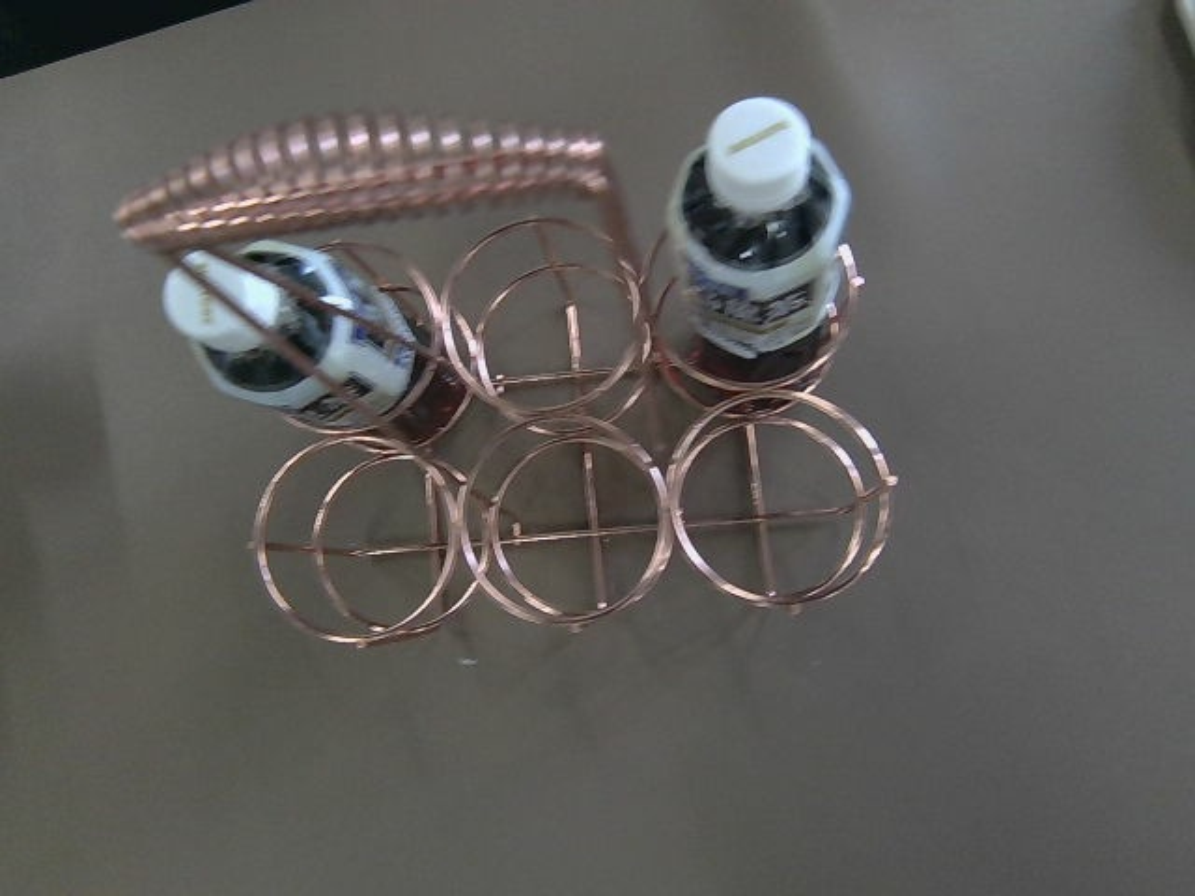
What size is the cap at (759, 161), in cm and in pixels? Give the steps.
True span ≈ 3.7 cm
Opposite edges: (759, 98), (759, 213)
Apparent span = 213 − 98 = 115 px
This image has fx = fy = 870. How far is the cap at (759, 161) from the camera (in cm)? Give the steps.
Depth = focal length × true span / apparent span = 870 × 3.7 / 115 = 28.0 cm
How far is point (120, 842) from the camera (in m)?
0.46
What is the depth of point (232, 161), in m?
0.24
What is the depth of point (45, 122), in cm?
53.6
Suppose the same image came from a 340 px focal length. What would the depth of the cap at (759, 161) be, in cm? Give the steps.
Depth = focal length × true span / apparent span = 340 × 3.7 / 115 = 10.9 cm
